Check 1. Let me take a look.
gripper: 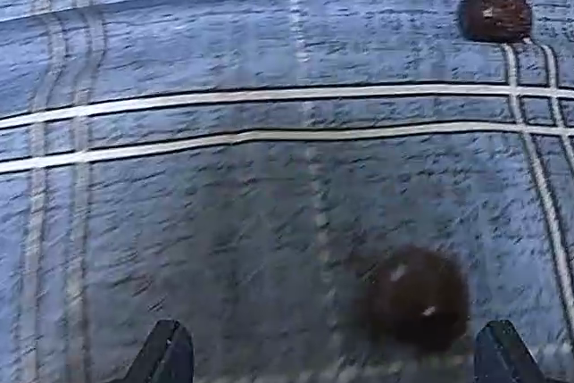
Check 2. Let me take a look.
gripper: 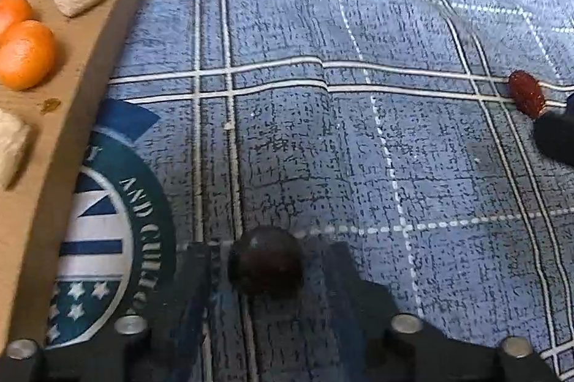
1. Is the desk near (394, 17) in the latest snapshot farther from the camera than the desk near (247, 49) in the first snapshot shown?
Yes
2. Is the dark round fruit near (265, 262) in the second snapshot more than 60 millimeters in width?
No
